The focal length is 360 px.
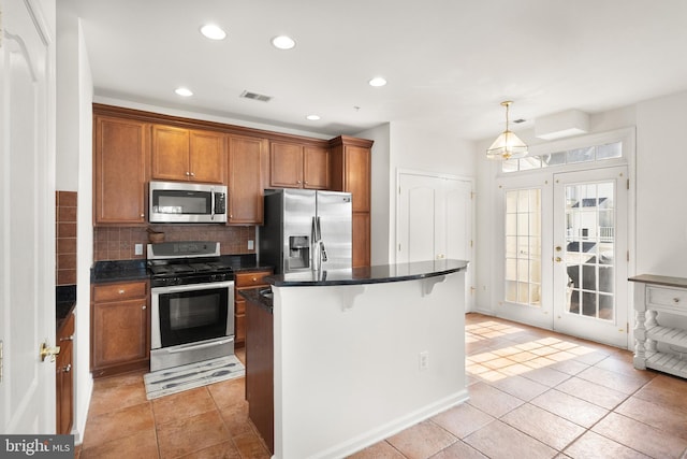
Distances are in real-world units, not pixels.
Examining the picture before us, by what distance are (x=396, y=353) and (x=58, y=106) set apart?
2.68m

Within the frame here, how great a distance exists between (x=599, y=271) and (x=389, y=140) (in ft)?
9.68

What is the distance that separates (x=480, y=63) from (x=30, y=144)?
9.73 feet

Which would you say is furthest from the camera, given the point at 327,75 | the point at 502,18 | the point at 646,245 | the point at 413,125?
the point at 413,125

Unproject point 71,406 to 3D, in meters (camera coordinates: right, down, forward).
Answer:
(-1.66, 1.08, 2.20)

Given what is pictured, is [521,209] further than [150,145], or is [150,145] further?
[521,209]

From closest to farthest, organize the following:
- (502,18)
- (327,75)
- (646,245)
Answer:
(502,18) → (327,75) → (646,245)

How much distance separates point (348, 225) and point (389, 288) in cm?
216

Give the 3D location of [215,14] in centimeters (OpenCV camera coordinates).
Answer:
(-80, -135, 227)

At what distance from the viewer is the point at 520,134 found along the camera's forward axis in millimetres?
4984

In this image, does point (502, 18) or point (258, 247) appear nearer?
point (502, 18)

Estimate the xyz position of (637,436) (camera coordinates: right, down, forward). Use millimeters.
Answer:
(1901, 1342, 2338)

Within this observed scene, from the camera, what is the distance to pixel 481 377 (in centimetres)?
325

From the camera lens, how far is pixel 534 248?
492 centimetres

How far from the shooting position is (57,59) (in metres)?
2.26

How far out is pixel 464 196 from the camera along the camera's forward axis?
18.0 feet

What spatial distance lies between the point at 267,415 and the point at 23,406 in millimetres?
1412

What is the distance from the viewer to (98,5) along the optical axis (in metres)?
2.20

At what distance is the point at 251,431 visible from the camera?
242 cm

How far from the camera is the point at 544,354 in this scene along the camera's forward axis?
3859mm

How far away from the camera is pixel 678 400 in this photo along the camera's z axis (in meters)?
2.83

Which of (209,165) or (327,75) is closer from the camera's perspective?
(327,75)

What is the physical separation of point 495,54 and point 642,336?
298cm
